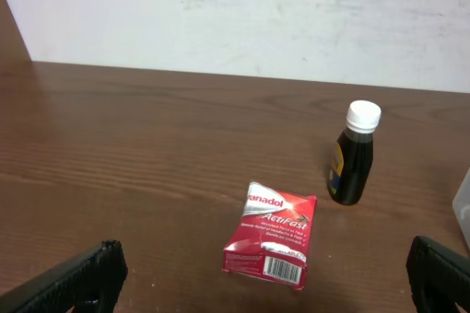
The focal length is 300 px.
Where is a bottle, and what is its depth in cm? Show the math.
Location: (354, 151)
Edges: (334, 148), (373, 157)
Size in the image = √((373 − 334)² + (157 − 148)²) = 40 px
True size ≈ 3.8 cm
Distance = focal length × true size / size in the image = 300 × 3.8 / 40 = 28.5 cm
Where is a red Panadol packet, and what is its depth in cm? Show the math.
Location: (266, 249)
Edges: (261, 278), (281, 192)
Size in the image = √((281 − 261)² + (278 − 192)²) = 88 px
True size ≈ 7.7 cm
Distance = focal length × true size / size in the image = 300 × 7.7 / 88 = 26.2 cm
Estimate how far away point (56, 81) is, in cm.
55.9
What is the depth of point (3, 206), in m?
0.31
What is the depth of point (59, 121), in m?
0.45
